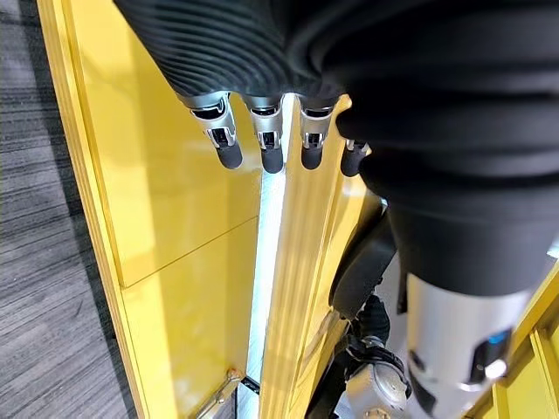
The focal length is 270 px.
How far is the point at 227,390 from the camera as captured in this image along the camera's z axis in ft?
3.164

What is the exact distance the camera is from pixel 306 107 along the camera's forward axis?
0.423 feet

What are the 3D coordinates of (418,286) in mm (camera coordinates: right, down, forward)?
(33, 15, 68)

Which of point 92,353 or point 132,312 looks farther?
point 92,353

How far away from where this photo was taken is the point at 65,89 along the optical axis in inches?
13.56

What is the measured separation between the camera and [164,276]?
1.879 ft

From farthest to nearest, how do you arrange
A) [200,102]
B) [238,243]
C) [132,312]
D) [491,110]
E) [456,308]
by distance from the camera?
[238,243] → [132,312] → [200,102] → [456,308] → [491,110]

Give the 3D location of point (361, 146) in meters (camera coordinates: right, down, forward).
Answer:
(0.039, -0.041, 0.141)

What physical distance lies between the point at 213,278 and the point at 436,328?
0.718 m

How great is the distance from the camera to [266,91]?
0.296 ft

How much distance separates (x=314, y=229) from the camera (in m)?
0.227

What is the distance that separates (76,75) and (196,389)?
83.1cm

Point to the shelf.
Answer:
(165, 174)

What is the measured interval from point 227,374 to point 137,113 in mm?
902

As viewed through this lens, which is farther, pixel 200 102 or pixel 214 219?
pixel 214 219

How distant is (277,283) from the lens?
280 millimetres

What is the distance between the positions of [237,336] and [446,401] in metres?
0.980

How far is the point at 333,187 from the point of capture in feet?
0.666
